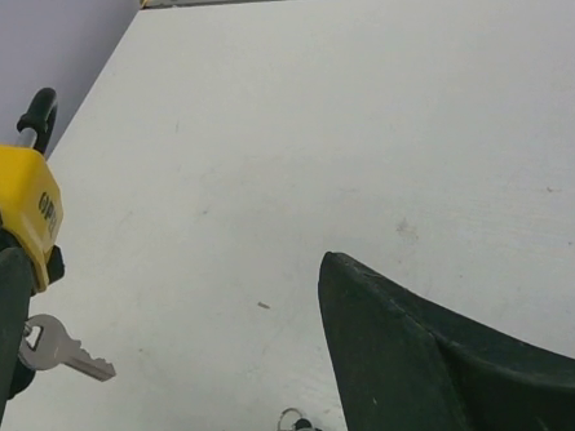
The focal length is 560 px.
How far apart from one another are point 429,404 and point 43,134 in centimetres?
16.2

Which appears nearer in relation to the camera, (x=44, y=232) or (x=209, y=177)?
(x=44, y=232)

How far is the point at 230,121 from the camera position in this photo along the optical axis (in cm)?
60.0

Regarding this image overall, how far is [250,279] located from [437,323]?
39.8 centimetres

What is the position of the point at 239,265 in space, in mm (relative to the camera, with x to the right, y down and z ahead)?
(-44, 44, 505)

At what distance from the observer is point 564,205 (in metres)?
0.428

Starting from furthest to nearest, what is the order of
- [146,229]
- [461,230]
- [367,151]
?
[146,229]
[367,151]
[461,230]

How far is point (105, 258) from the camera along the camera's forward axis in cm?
57.3

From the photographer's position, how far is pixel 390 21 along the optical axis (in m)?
0.583

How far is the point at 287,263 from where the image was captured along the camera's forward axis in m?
0.488

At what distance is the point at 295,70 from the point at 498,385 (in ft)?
1.823

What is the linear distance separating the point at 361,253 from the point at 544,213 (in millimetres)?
130

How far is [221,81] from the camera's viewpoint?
2.098 feet

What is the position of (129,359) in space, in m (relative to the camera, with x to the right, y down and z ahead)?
(-0.144, 0.132, 0.499)

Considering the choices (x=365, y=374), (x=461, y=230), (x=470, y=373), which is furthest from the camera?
(x=461, y=230)

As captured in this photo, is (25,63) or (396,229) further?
(25,63)

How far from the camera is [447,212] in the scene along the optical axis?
45.8cm

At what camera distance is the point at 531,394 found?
68 mm

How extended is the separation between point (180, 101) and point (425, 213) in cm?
32.9

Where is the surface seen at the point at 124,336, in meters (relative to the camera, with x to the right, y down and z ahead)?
(-0.153, 0.114, 0.514)

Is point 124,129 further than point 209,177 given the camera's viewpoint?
Yes

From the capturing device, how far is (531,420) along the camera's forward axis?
6.8 centimetres

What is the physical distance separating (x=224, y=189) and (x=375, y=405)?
45.5 cm
